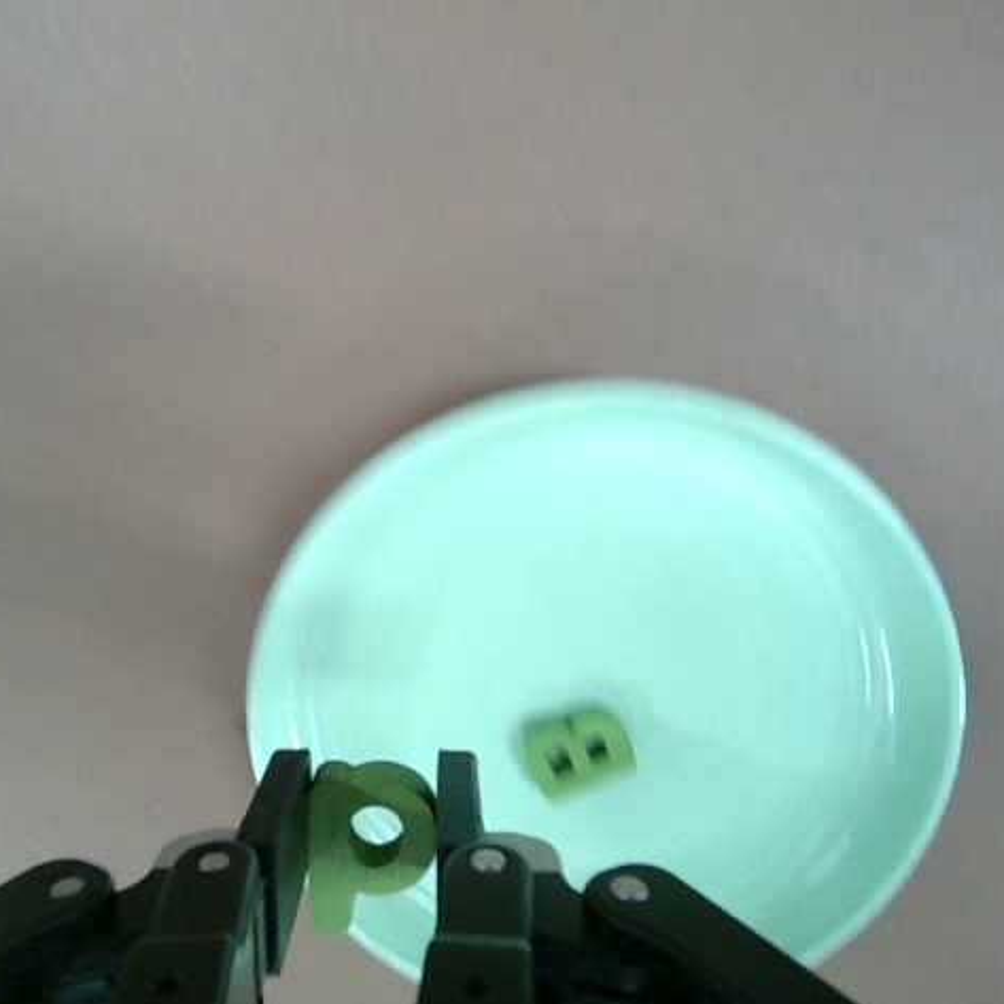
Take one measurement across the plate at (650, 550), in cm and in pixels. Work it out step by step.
Real size ≈ 18.6 cm
Opposite edges: (311, 523), (961, 748)
Size in pixels = √((961 − 311)² + (748 − 523)²) = 688 px
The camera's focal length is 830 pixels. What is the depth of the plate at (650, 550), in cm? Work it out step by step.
Depth = focal length × real size / size in pixels = 830 × 18.6 / 688 = 22.4 cm
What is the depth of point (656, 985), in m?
0.100
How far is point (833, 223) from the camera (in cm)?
21.7
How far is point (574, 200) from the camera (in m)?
0.220
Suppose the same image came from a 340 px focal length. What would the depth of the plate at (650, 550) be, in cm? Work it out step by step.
Depth = focal length × real size / size in pixels = 340 × 18.6 / 688 = 9.2 cm
